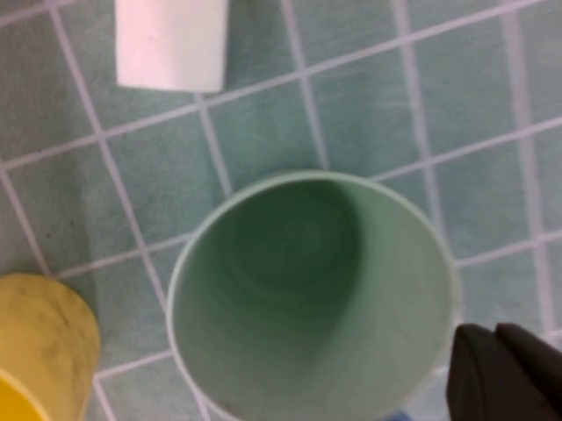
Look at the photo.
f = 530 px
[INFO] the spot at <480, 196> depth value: 8.5 inches
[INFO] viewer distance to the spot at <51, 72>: 7.6 inches
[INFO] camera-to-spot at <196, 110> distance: 7.8 inches
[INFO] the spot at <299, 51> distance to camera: 7.7 inches
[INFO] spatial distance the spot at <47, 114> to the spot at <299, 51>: 3.7 inches
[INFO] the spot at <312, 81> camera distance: 7.8 inches
